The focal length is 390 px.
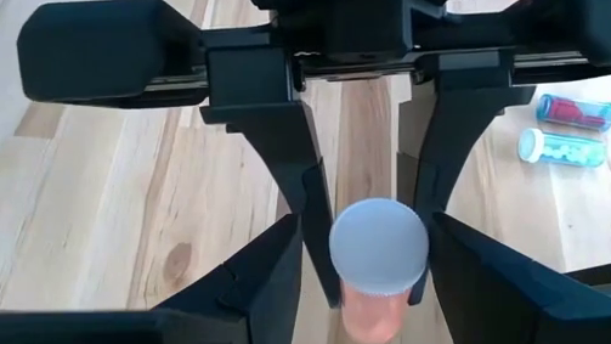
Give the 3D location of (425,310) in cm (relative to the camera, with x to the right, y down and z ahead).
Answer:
(8.6, 9.9, 27.8)

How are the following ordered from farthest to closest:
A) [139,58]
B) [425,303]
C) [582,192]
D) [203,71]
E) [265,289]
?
[582,192], [425,303], [203,71], [139,58], [265,289]

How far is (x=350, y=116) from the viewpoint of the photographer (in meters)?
0.33

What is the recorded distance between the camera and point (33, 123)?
32.7cm

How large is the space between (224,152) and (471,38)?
0.766 ft

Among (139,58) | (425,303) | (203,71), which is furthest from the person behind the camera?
(425,303)

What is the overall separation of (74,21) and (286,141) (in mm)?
60

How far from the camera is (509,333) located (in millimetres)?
64

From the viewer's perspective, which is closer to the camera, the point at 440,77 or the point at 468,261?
the point at 468,261

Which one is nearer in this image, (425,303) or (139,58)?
(139,58)

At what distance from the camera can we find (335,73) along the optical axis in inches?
4.97

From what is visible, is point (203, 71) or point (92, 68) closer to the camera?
point (92, 68)

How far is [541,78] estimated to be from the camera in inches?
5.00

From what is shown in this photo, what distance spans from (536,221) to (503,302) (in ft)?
0.92

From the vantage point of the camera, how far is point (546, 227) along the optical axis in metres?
0.30

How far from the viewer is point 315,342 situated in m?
0.27

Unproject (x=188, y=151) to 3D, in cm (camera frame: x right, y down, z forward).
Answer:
(-9.2, -1.7, 32.0)

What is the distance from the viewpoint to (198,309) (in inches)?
2.36

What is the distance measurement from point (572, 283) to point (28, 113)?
0.38m

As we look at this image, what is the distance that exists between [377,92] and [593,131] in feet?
0.64

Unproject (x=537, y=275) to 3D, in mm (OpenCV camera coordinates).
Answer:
(40, 18, 66)

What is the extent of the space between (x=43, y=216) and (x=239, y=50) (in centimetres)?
26.4

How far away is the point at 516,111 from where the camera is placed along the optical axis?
336mm
